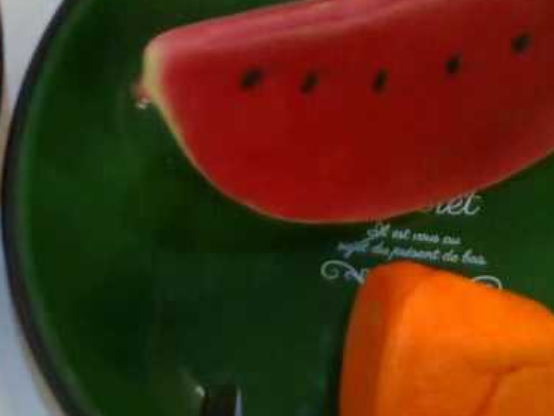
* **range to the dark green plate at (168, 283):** 0.268 m
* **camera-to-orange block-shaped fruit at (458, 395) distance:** 0.205 m
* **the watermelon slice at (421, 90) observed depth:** 0.229 m
